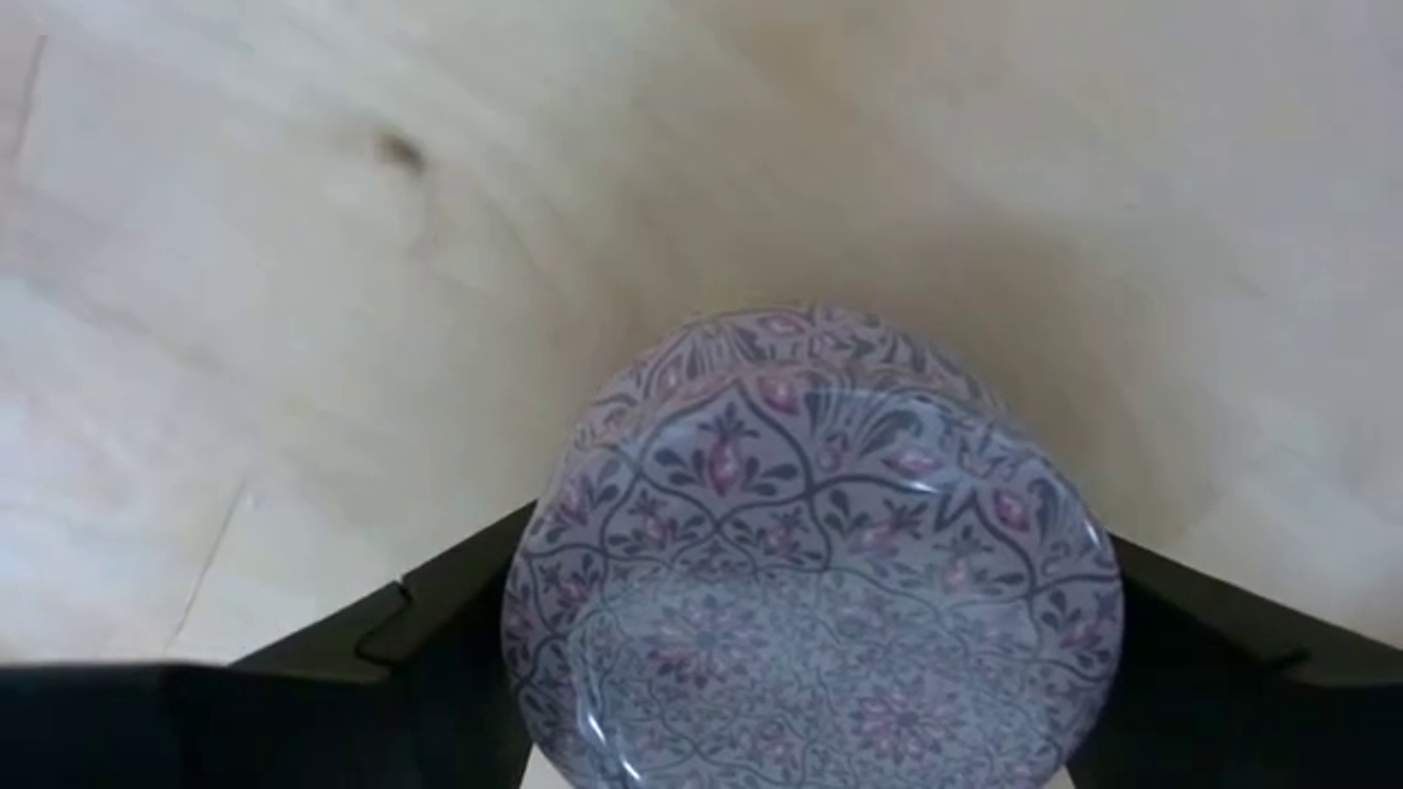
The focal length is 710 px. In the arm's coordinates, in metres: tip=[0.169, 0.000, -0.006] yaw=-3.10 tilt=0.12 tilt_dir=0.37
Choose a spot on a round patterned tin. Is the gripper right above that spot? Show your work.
Round patterned tin: pixel (812, 546)
Spot straight below the gripper: (777, 519)
Gap right in the picture ≈ 0.003 m
Gap up in the picture ≈ 0.023 m (measured parallel to the ground, though from here the point appears below the landing spot)
Picture right, in the arm's axes = (cos(yaw), sin(yaw)) = (cos(-3.10), sin(-3.10)) = (-0.999, -0.042)
Picture up, in the arm's axes = (-sin(yaw), cos(yaw)) = (0.042, -0.999)
Move = gap right × picture right + gap up × picture up = 0.003 × (-0.999, -0.042) + 0.023 × (0.042, -0.999) = (-0.002, -0.023) m
New position = tip + move = (0.169, 0.000) + (-0.002, -0.023) = (0.167, -0.023) m
Distance to move = √((-0.002)² + (-0.023)²) = 0.023 m
Lined up (within 0.02 m)? 0.023 ≥ 0.02, so no
